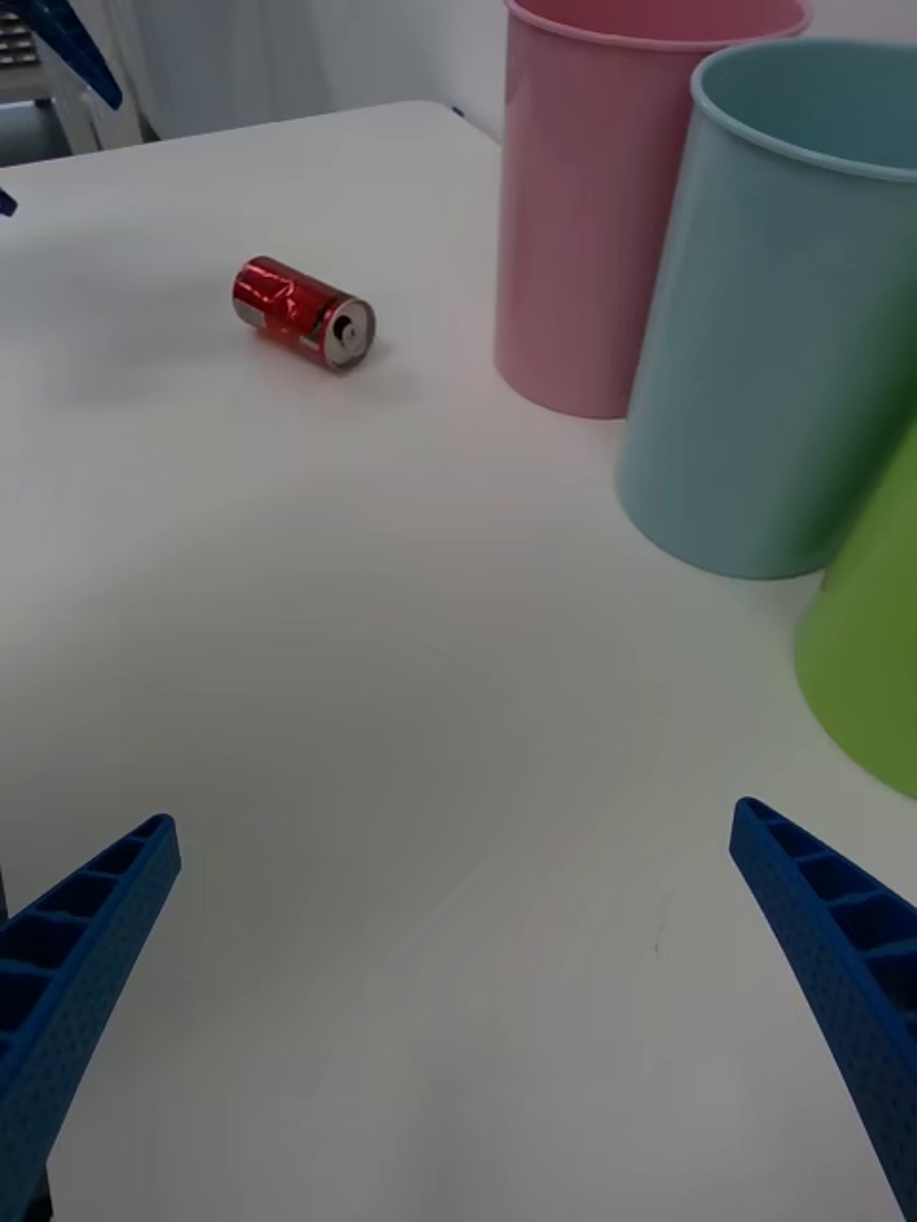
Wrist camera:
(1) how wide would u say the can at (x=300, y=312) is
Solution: Something like 5.1 centimetres.
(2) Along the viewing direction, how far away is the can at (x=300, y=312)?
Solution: Around 51.6 centimetres.
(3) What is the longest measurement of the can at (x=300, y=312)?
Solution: About 11.1 centimetres.
